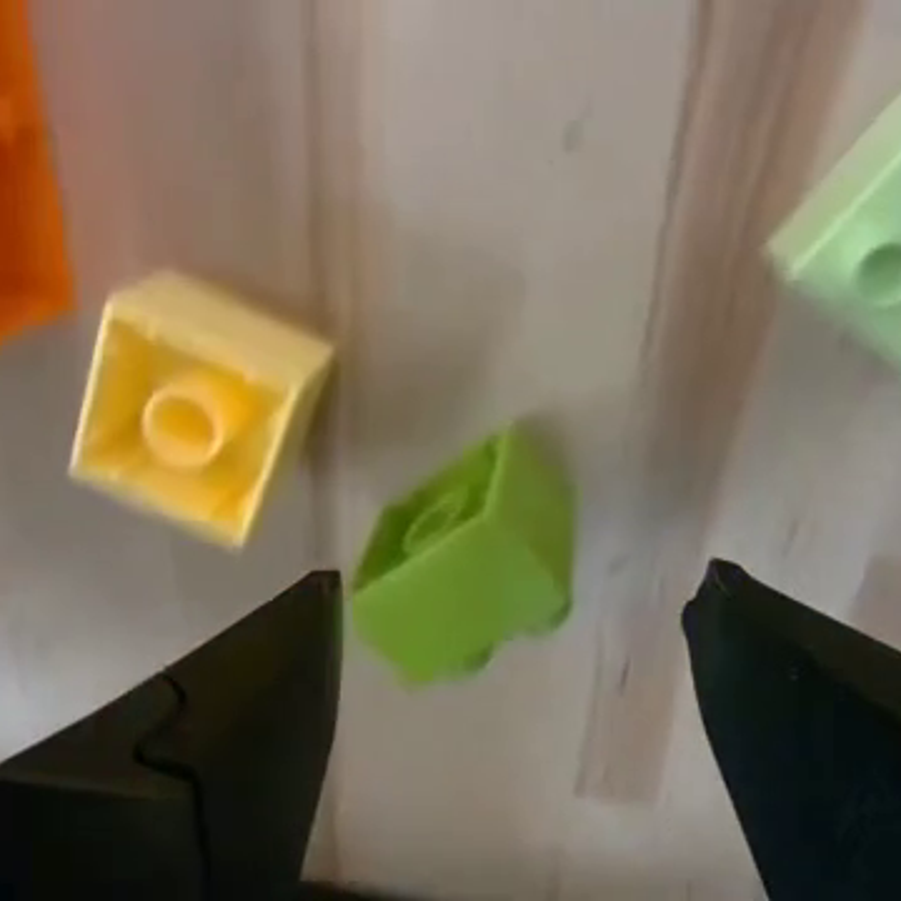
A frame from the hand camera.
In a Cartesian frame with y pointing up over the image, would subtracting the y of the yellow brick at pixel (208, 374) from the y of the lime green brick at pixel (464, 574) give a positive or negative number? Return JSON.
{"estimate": "negative"}
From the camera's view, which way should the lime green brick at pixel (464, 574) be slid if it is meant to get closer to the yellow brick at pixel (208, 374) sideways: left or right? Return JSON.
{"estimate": "left"}
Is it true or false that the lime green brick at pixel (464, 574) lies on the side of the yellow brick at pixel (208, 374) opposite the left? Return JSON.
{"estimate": "true"}
